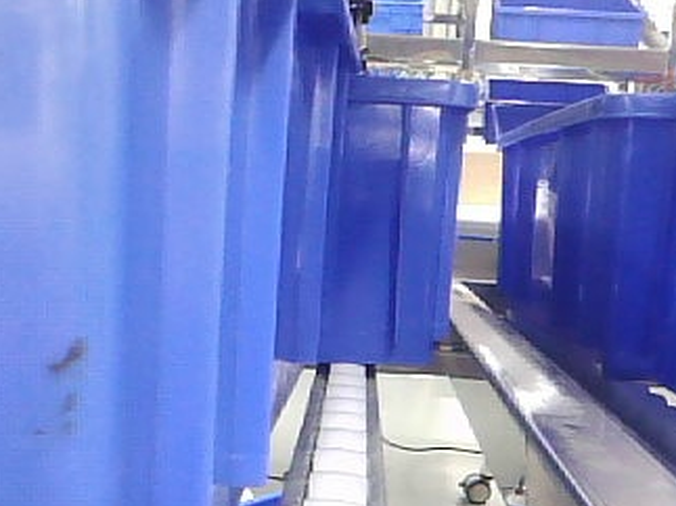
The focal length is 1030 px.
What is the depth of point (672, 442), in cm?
54.8
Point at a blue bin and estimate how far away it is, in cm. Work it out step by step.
Position in the image: (591, 168)
Endpoints: (591, 101), (591, 350)
Span in the image = 350 − 101 = 249 px
Physical span ≈ 15.4 cm
Depth = focal length × physical span ÷ span in the image = 1030 × 15.4 ÷ 249 = 63.7 cm
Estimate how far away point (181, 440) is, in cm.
21.6
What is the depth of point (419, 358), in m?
0.743
